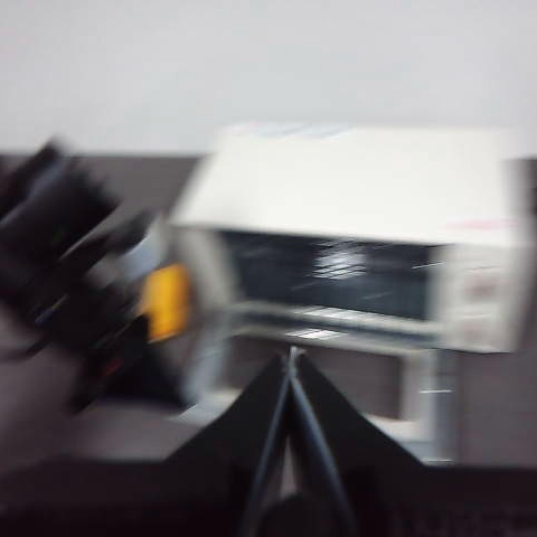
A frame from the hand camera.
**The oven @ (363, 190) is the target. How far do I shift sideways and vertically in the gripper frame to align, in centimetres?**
7.5 centimetres to the right and 4.8 centimetres down.

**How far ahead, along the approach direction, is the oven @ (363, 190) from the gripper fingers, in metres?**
0.422 metres.

